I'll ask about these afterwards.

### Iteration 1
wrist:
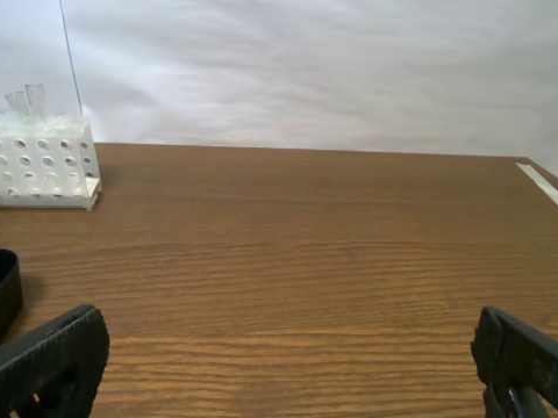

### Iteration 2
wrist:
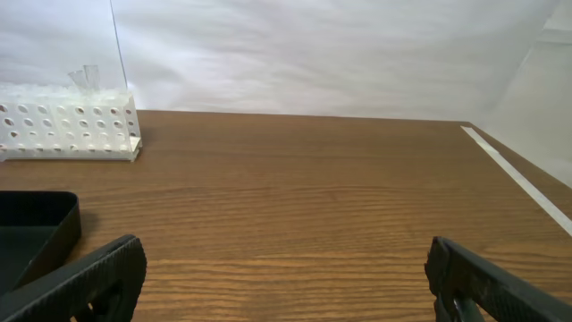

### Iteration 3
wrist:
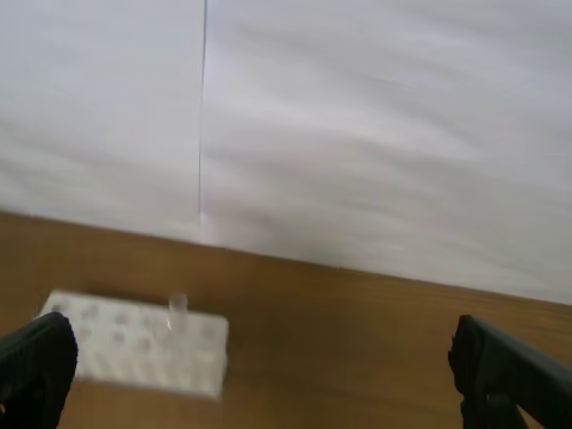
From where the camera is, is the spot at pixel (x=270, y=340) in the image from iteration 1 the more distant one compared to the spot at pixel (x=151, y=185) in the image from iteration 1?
No.
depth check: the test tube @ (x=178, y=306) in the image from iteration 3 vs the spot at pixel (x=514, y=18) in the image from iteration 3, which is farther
test tube @ (x=178, y=306) in the image from iteration 3
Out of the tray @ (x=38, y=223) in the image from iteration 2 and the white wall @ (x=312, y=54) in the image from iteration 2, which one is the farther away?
white wall
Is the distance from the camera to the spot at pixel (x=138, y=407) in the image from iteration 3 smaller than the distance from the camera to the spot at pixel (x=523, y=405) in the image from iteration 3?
No.
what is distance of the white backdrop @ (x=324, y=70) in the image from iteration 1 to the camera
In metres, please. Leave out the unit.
0.575
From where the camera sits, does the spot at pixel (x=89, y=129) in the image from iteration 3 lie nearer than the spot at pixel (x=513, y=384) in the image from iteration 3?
No.
